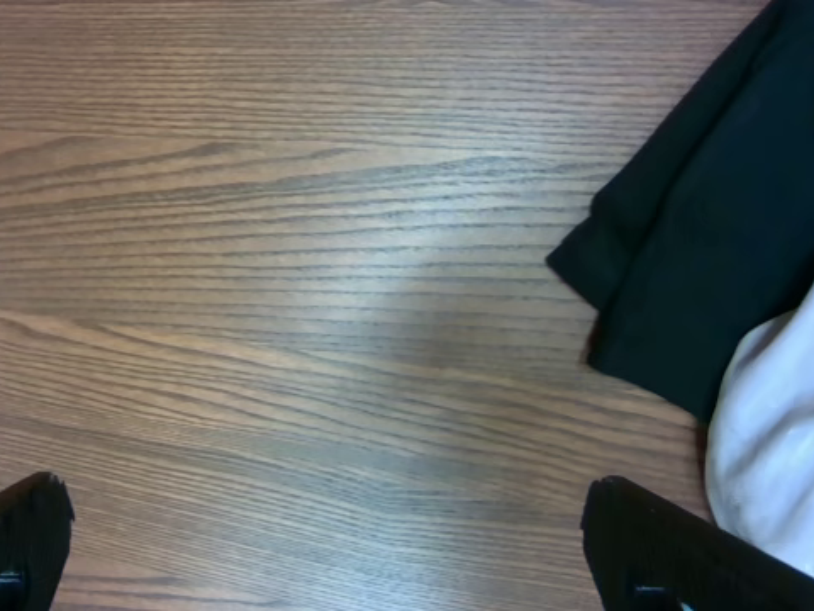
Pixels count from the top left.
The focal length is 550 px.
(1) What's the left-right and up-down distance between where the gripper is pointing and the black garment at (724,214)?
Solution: right 190 mm, then up 1 mm
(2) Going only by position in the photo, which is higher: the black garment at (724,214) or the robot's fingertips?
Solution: the black garment at (724,214)
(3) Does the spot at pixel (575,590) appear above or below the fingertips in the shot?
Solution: below
